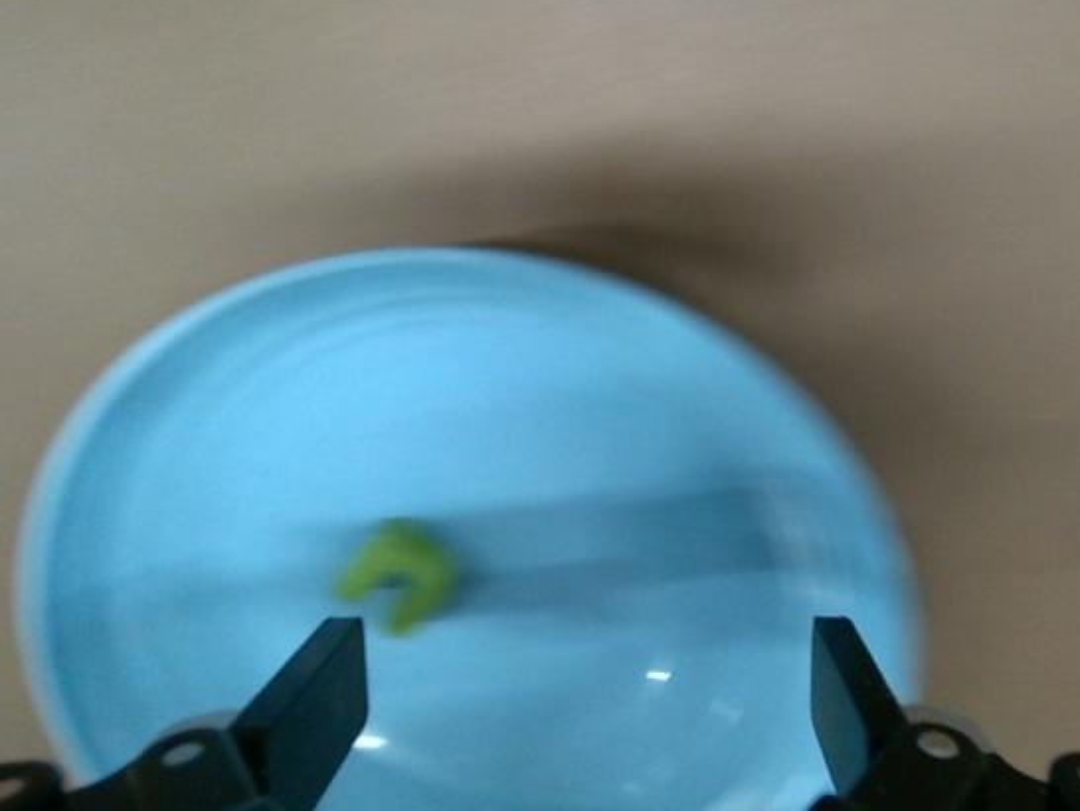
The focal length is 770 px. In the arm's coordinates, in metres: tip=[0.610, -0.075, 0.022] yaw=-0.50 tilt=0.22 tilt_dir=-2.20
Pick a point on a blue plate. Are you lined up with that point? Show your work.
Blue plate: at (647, 505)
Spot straight below the gripper: (597, 580)
Error right in the image ≈ 0.012 m
Error up in the image ≈ 0.019 m
Image right, in the arm's axes = (cos(yaw), sin(yaw)) = (cos(-0.50), sin(-0.50)) = (0.878, -0.479)
Image up, in the arm's axes = (-sin(yaw), cos(yaw)) = (0.479, 0.878)
Move = error right * image right + error up * image up = 0.012 * (0.878, -0.479) + 0.019 * (0.479, 0.878) = (0.020, 0.011) m
Target = tip + move = (0.610, -0.075) + (0.020, 0.011) = (0.630, -0.064) m
Distance to move = sqrt(0.020^2 + 0.011^2) = 0.023 m
Lined up (within 0.02 m)? 0.023 >= 0.02, so no
